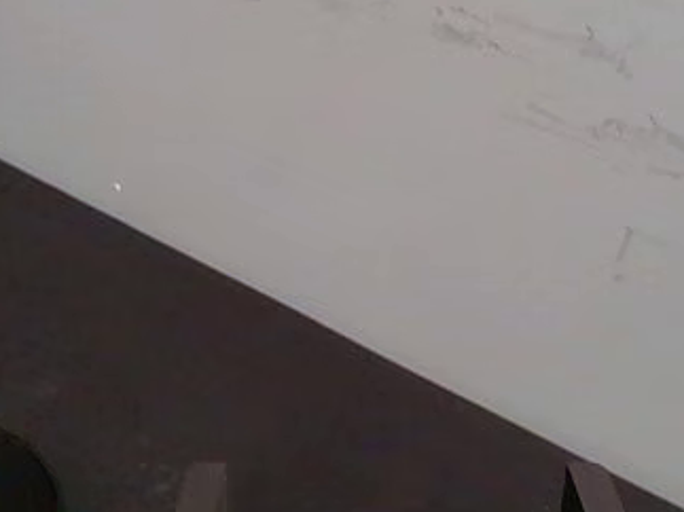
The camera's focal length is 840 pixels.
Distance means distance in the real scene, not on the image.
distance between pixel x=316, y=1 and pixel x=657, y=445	281 millimeters
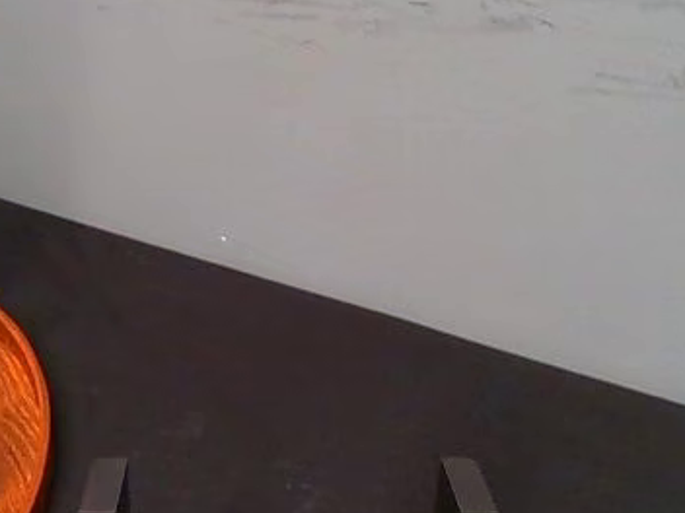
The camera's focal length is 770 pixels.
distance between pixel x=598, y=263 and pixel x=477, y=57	119 millimeters
